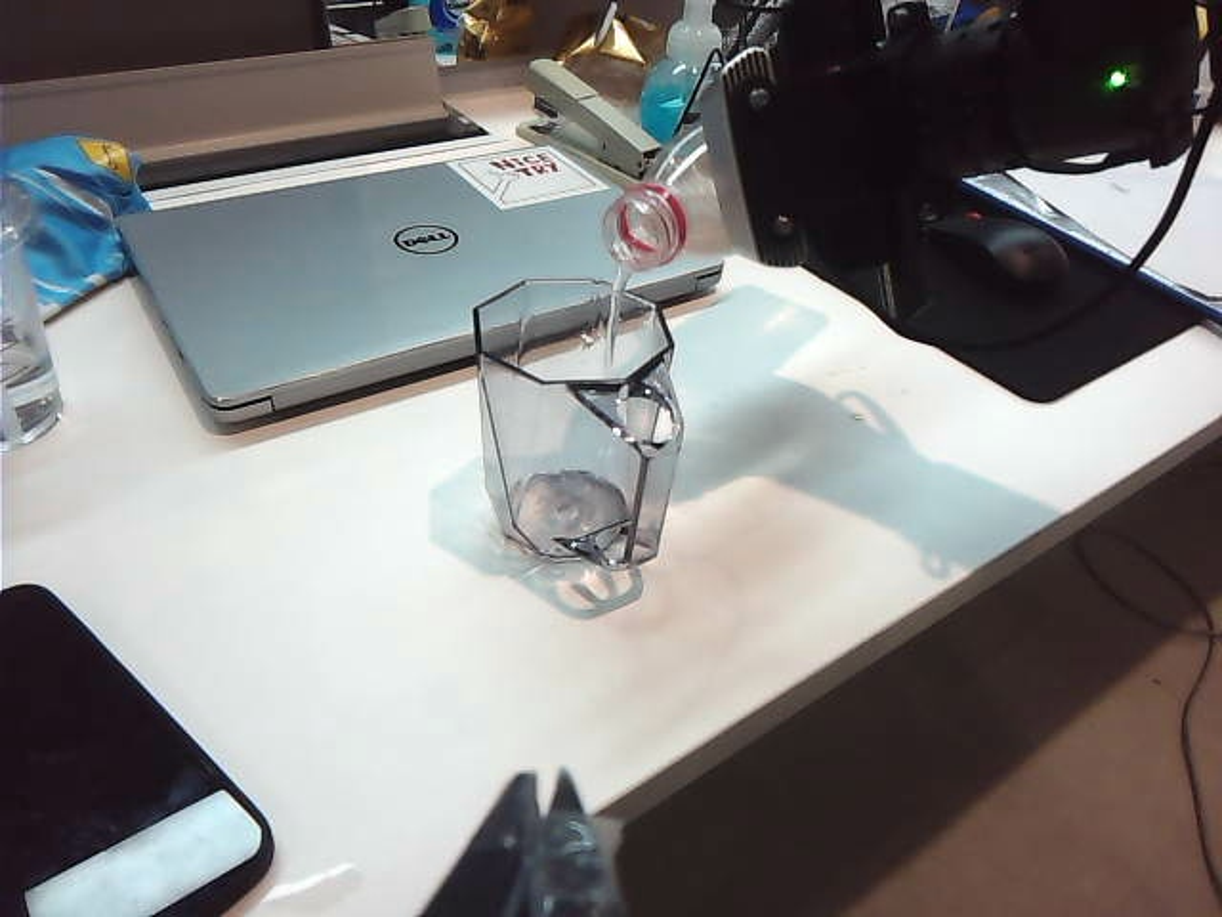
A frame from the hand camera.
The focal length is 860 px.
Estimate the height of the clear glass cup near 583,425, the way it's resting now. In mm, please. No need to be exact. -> around 104 mm
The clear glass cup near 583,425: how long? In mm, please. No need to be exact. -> around 119 mm
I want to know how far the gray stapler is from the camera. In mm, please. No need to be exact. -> around 715 mm
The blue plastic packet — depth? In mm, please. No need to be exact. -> around 542 mm
